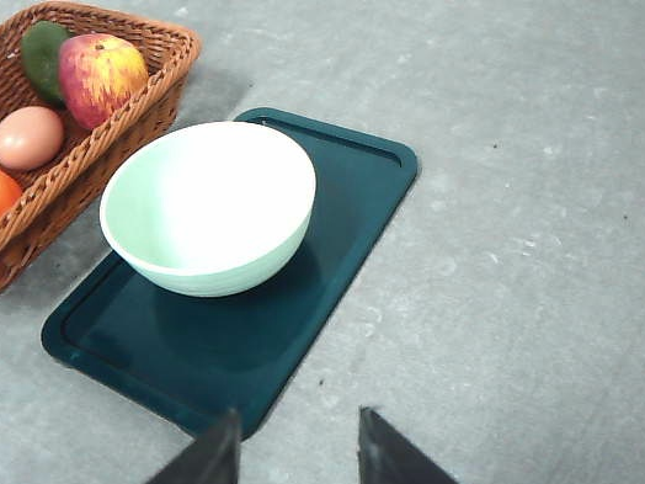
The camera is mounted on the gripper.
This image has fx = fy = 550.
With only a small cloth at hand, which would be harder to cover completely, the bowl at (206, 209) or the egg at (28, 138)?
Answer:
The bowl.
After setting the jaws for the bowl at (206, 209) and then reaching for the egg at (28, 138), is the jaw gap too wide or too narrow?
Answer:
Too wide.
